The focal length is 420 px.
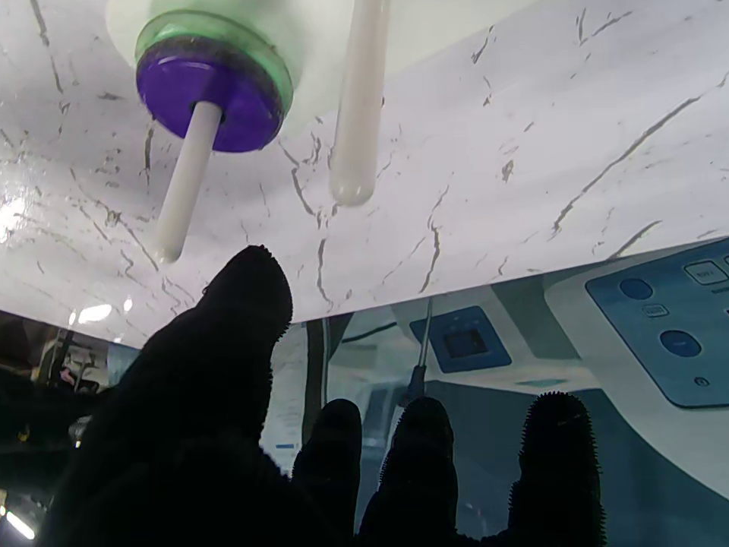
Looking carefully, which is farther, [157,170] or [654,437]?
[654,437]

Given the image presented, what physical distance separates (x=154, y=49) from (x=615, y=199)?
0.23 m

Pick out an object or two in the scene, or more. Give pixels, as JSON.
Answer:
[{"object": "green ring", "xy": [220, 26]}]

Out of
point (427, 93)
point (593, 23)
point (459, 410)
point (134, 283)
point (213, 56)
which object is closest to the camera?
point (213, 56)

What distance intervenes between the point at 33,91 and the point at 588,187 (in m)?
0.29

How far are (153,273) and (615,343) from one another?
468 mm

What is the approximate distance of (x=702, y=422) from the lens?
0.38 m

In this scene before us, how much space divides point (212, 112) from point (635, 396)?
17.24 inches

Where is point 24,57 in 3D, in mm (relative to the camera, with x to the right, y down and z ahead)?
(-157, -100, 174)

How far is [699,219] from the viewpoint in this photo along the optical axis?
24.5 centimetres

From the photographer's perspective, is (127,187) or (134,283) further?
(134,283)

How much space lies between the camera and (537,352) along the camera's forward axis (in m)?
0.48

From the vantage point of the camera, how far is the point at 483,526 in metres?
0.42

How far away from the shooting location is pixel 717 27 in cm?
15.3

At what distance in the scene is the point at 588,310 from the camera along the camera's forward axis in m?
0.48

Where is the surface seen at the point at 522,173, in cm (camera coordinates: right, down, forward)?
(7.9, -5.0, 22.3)

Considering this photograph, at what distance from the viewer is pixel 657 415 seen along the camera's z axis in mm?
395

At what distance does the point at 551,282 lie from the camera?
0.52m
